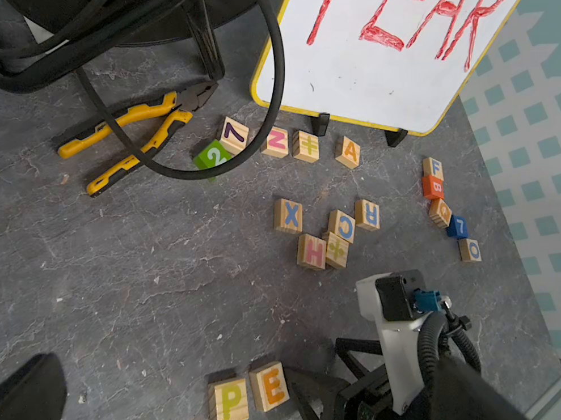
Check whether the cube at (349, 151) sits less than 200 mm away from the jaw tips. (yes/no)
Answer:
no
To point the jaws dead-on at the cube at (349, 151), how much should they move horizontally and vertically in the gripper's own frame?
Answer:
136 mm to the right; 123 mm down
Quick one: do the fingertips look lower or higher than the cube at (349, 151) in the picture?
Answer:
lower
